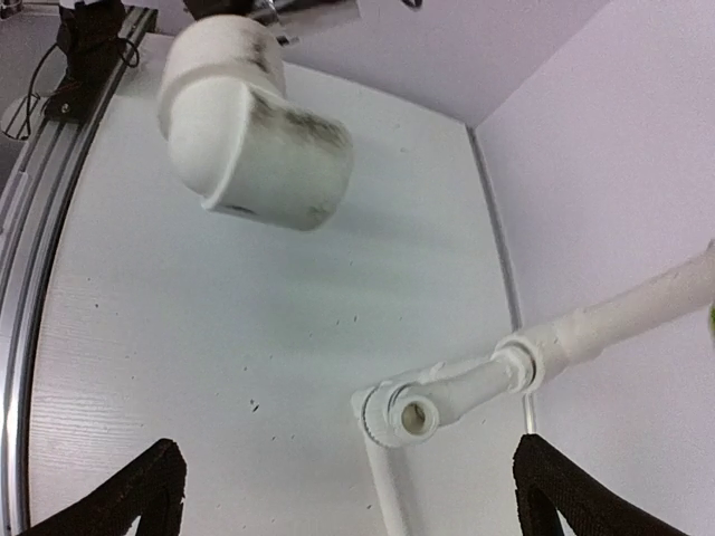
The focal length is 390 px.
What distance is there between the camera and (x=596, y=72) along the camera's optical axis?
562 millimetres

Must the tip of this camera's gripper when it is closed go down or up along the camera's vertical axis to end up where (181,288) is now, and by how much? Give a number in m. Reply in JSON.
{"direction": "up", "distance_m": 0.028}

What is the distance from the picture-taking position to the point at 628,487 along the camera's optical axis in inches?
16.03

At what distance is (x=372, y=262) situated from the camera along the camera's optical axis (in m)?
0.557

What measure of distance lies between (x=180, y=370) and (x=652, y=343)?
2.071ft

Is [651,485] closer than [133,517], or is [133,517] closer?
[133,517]

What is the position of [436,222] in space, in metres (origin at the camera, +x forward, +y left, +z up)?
(0.650, -0.150, 0.080)

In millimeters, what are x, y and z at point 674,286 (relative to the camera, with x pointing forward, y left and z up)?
(142, -160, -9)

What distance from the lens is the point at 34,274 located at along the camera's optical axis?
1.099 ft

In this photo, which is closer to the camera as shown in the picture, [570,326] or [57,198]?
[570,326]

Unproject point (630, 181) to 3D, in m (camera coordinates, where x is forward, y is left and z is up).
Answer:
(0.501, -0.459, 0.143)

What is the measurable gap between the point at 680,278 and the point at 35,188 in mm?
608

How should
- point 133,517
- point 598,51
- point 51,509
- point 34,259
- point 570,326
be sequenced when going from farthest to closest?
point 598,51 > point 34,259 > point 51,509 > point 570,326 > point 133,517

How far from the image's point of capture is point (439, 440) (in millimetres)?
491

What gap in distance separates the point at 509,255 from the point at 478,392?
2.031 ft

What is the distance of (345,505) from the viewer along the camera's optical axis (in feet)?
1.321

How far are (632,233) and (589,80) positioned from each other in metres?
0.318

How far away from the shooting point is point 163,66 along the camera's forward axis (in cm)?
52.9

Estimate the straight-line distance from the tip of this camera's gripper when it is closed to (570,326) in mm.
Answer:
165

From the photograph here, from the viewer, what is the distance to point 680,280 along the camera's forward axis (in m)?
0.139

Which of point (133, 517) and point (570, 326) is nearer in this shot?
point (133, 517)

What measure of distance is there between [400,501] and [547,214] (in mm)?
557

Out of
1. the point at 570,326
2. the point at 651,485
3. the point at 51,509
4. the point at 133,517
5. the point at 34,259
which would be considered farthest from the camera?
the point at 651,485

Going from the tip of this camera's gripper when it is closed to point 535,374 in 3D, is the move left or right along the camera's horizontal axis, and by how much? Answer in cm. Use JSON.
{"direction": "right", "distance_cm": 10.1}

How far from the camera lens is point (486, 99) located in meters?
0.784

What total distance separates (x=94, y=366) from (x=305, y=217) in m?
0.383

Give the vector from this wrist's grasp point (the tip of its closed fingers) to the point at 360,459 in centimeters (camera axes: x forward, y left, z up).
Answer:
(34.1, -1.2, -18.3)
